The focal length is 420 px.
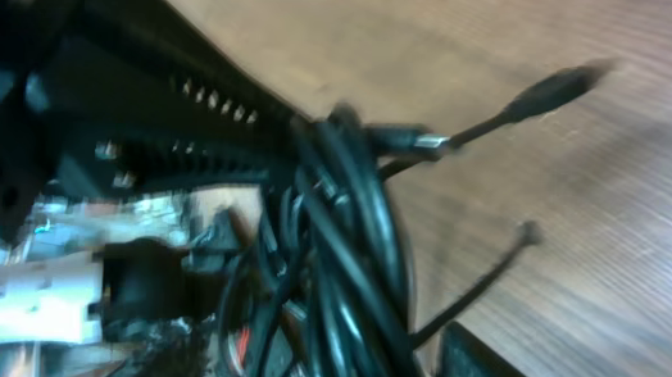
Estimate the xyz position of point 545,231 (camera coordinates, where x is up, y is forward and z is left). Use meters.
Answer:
(-0.026, 0.256, -0.128)

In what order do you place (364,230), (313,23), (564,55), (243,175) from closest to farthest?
(364,230) → (243,175) → (564,55) → (313,23)

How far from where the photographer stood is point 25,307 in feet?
0.989

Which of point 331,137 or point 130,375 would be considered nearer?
point 130,375

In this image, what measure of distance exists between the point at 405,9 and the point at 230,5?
1.442ft

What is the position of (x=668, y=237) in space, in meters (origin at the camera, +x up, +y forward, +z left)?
(-0.025, 0.212, -0.168)

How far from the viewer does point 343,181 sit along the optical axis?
111 mm

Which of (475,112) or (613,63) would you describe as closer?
(613,63)

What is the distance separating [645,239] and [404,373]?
0.194 m

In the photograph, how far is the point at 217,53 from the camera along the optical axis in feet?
0.406

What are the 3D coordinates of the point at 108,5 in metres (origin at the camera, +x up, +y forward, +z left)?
(0.050, 0.111, 0.062)

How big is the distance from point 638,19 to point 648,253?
0.134m

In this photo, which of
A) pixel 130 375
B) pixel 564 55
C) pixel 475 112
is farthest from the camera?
pixel 475 112

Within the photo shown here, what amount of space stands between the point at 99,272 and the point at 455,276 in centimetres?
27.7

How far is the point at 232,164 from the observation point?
0.443 ft

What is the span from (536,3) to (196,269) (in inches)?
14.31

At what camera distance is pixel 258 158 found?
125 mm

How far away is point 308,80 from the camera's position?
48.4 cm

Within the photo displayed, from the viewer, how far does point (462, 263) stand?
29.3 cm

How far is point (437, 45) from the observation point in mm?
350

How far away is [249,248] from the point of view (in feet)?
1.537

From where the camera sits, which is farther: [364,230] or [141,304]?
[141,304]
